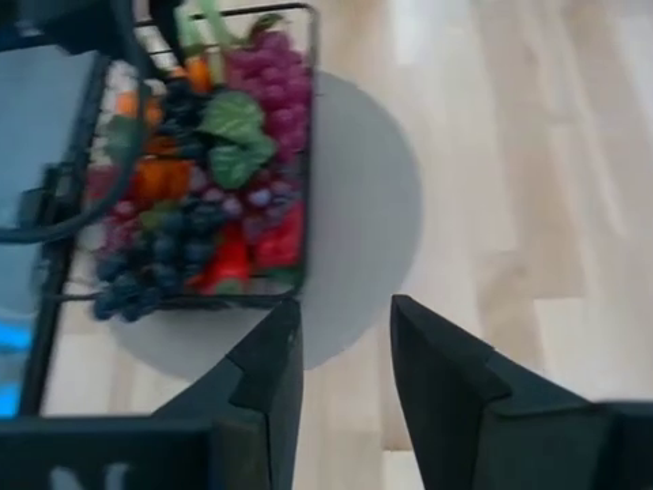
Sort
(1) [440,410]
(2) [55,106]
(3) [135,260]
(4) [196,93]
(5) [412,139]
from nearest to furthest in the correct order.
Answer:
(1) [440,410], (3) [135,260], (4) [196,93], (5) [412,139], (2) [55,106]

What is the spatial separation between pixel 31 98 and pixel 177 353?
179.9 centimetres

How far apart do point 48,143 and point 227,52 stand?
60.70 inches

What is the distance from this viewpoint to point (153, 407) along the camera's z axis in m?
0.405

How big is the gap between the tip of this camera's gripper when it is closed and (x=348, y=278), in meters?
0.321

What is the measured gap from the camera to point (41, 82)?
173.6 centimetres

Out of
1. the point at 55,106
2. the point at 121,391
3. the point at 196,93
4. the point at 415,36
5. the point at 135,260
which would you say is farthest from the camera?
the point at 55,106

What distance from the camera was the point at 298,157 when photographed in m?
0.374

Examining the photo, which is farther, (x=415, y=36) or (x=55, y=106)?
(x=55, y=106)

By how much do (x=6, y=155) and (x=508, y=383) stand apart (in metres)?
2.016

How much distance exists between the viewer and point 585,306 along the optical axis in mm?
395

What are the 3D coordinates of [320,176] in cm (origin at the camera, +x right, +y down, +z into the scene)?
(-0.7, -7.4, 47.7)

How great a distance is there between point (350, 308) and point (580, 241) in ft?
0.723

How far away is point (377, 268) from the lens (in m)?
0.430

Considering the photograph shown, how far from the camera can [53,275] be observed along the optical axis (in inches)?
18.35

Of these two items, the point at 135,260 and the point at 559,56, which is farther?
the point at 559,56

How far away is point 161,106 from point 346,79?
0.794 feet

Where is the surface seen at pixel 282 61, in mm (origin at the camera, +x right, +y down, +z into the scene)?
(-37, -151, 360)

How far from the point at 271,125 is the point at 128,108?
6.72 inches

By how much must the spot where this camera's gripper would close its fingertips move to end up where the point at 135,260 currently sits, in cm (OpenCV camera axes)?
(-13.7, -0.7, 18.8)

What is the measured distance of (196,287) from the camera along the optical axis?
33.7cm

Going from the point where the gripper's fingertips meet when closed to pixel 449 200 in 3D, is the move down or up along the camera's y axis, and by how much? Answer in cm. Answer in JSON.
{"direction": "up", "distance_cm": 6.2}

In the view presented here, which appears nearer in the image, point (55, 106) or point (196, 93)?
point (196, 93)

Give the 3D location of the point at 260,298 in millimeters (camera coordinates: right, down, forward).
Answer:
(-49, 39, 321)

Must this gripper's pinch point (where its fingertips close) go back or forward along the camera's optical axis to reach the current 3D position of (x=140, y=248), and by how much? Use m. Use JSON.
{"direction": "forward", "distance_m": 0.200}

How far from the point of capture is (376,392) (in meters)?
0.388

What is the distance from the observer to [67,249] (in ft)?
1.571
